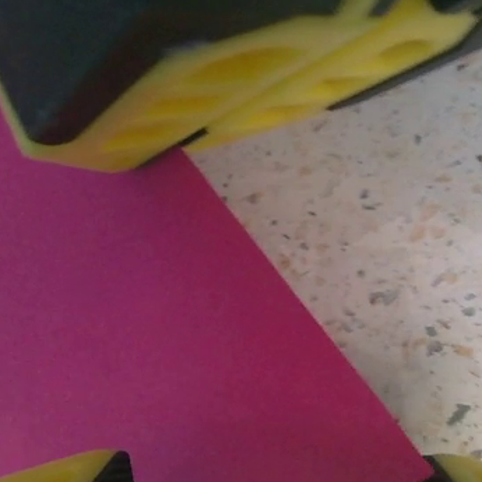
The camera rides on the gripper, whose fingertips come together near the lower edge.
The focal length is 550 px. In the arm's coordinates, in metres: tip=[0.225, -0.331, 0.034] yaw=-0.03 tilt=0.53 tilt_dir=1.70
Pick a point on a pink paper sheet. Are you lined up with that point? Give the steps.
Pink paper sheet: at (53, 313)
Where the gripper would land: (282, 452)
Gap right in the picture ~ -0.052 m
Gap up in the picture ~ 0.027 m
Picture right, in the arm's axes = (cos(yaw), sin(yaw)) = (cos(-0.03), sin(-0.03)) = (1.000, -0.030)
Picture up, in the arm's axes = (-sin(yaw), cos(yaw)) = (0.030, 1.000)
Move = gap right * picture right + gap up * picture up = -0.052 * (1.000, -0.030) + 0.027 * (0.030, 1.000) = (-0.051, 0.029) m
Goal = tip + move = (0.225, -0.331) + (-0.051, 0.029) = (0.174, -0.302) m
Distance to move = sqrt((-0.051)**2 + 0.029**2) = 0.059 m
Lined up (within 0.02 m)? 0.059 >= 0.02, so no
